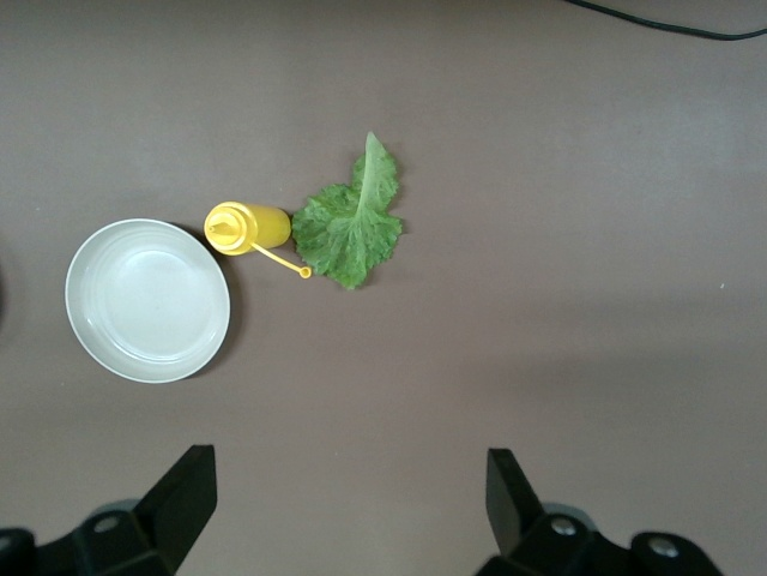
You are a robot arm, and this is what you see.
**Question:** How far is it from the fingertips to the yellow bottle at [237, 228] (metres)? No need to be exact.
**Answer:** About 0.29 metres straight-line.

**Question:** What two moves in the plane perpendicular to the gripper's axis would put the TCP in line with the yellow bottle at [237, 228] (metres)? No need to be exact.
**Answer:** It's 0.12 metres left and 0.08 metres up in the gripper's frame.

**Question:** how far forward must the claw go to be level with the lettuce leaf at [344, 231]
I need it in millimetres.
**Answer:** 383 millimetres from the fingertips.

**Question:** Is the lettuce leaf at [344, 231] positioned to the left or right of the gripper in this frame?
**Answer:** Going by the photo, left.

